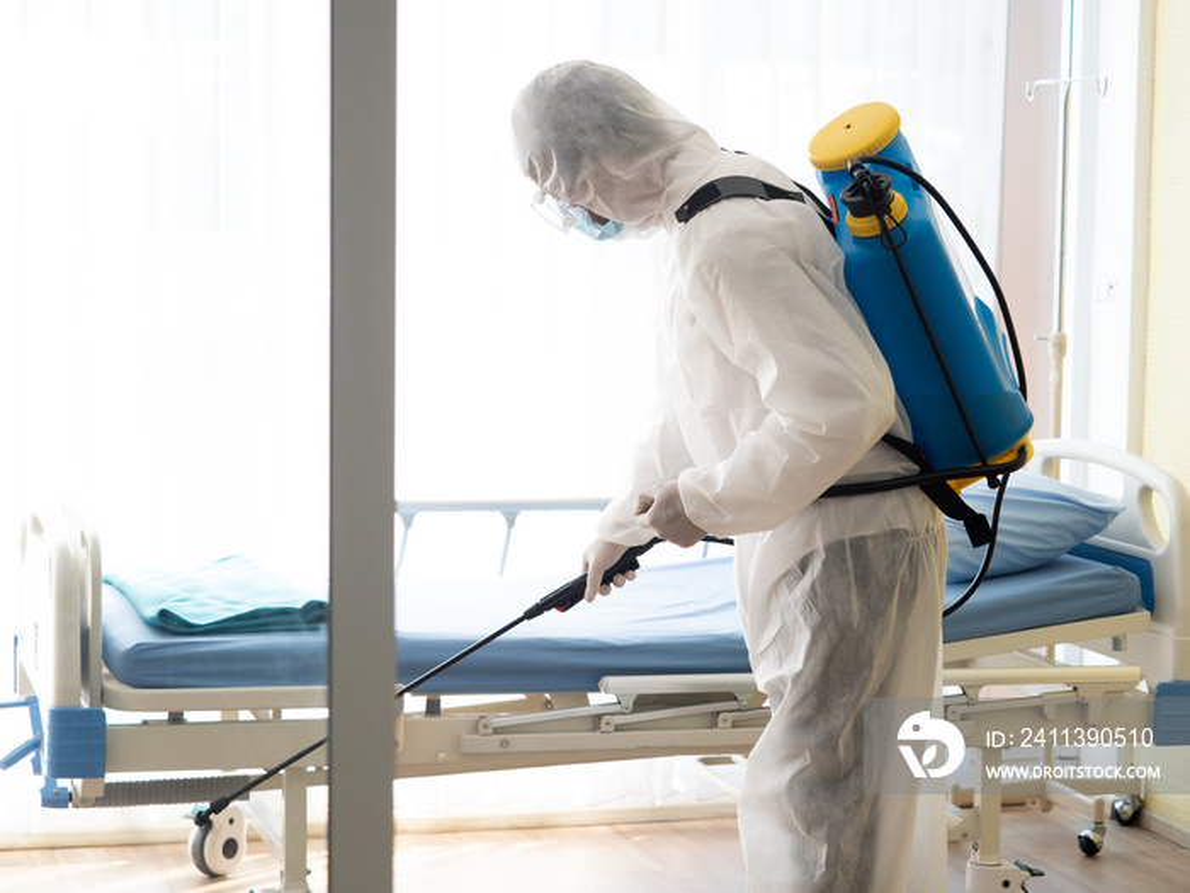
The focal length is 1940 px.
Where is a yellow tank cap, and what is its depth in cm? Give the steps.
Location: (854, 135)
Edges: (810, 160), (896, 111)
Apparent size = √((896 - 810)² + (160 - 111)²) = 99 px
Real size ≈ 12.5 cm
Depth = focal length · real size / apparent size = 1940 · 12.5 / 99 = 244.9 cm
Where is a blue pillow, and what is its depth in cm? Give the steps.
Location: (1027, 524)
Edges: (949, 551), (1112, 499)
Apparent size = √((1112 - 949)² + (551 - 499)²) = 171 px
Real size ≈ 28.7 cm
Depth = focal length · real size / apparent size = 1940 · 28.7 / 171 = 325.6 cm
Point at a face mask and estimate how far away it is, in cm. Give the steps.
Location: (573, 218)
Edges: (532, 203), (619, 233)
Apparent size = √((619 - 532)² + (233 - 203)²) = 92 px
Real size ≈ 12.4 cm
Depth = focal length · real size / apparent size = 1940 · 12.4 / 92 = 261.5 cm
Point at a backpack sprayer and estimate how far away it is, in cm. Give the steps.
Location: (917, 317)
Edges: (830, 123), (988, 567)
Apparent size = √((988 - 830)² + (567 - 123)²) = 471 px
Real size ≈ 58.0 cm
Depth = focal length · real size / apparent size = 1940 · 58.0 / 471 = 238.9 cm
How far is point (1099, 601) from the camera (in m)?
3.164
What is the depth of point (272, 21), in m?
1.767
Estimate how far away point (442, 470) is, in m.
3.731
